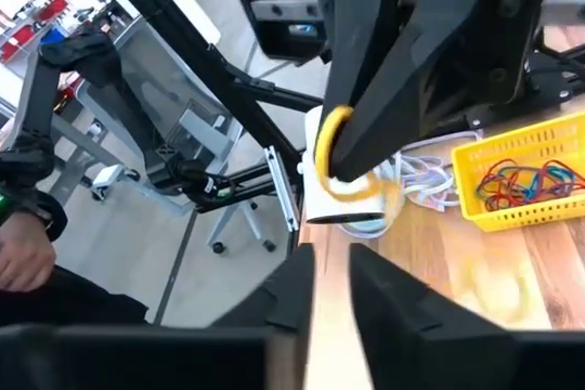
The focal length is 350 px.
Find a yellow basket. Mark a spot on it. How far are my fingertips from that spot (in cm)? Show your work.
Where the fingertips would meet: pixel (332, 256), depth ~ 10.9 cm
Yellow basket: pixel (571, 140), depth ~ 41.6 cm
Forward = object depth - fingertip depth = 41.6 - 10.9 = 30.7 cm
Right of the fingertips ~ 31.5 cm
Down from the fingertips ~ -8.6 cm
Straight-line distance = sqrt(forward**2 + right**2 + down**2) = sqrt(30.7**2 + 31.5**2 + (-8.6)**2) = 44.8 cm
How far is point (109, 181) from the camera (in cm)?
153.0
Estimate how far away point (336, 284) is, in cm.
50.9
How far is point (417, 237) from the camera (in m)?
0.481
